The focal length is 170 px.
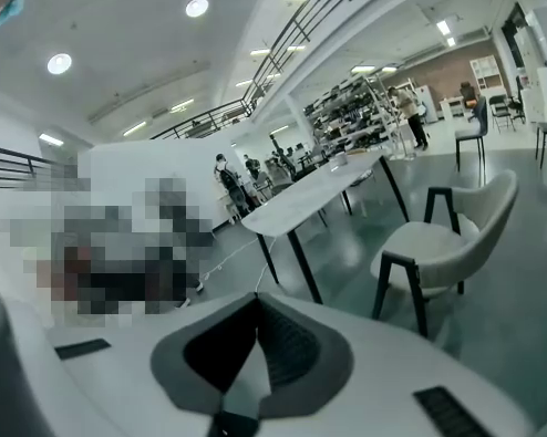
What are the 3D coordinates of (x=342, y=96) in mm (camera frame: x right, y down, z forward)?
(1388, -2343, 2685)

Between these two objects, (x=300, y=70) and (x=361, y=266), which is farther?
(x=300, y=70)

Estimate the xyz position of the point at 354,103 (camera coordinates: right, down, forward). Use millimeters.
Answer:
(1615, -2200, 2674)

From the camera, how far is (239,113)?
5293 millimetres

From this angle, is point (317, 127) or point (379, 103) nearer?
point (379, 103)

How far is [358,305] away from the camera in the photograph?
37.71 inches

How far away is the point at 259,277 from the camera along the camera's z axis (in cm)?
171.2

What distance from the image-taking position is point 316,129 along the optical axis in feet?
12.448

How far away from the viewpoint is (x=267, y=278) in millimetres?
1637

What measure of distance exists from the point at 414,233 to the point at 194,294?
224.9cm

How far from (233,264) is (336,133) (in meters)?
3.629

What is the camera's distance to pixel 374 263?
2.279 ft

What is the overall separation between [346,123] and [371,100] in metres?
0.897

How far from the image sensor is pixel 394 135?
103.32 inches

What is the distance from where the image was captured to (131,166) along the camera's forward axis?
117.02 inches

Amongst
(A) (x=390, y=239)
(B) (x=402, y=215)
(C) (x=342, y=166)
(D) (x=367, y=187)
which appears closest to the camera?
(A) (x=390, y=239)

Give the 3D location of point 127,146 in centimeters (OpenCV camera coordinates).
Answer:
(-340.5, -167.7, 288.8)

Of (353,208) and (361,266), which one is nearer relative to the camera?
(361,266)

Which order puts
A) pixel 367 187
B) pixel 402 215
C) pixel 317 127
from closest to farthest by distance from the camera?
pixel 402 215 < pixel 367 187 < pixel 317 127

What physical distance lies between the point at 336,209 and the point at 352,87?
2.355m

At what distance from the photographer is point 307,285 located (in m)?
1.329

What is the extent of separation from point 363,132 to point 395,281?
350.4 cm

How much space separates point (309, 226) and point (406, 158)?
7.467ft
